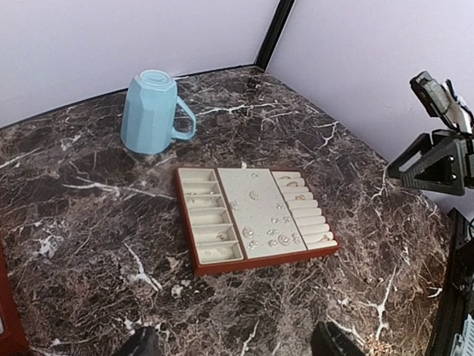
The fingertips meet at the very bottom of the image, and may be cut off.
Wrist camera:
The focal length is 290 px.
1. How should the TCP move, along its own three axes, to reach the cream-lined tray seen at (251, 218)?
right 0.9 in, down 4.2 in, forward 10.6 in
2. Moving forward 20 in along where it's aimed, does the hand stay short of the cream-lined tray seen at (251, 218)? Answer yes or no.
no
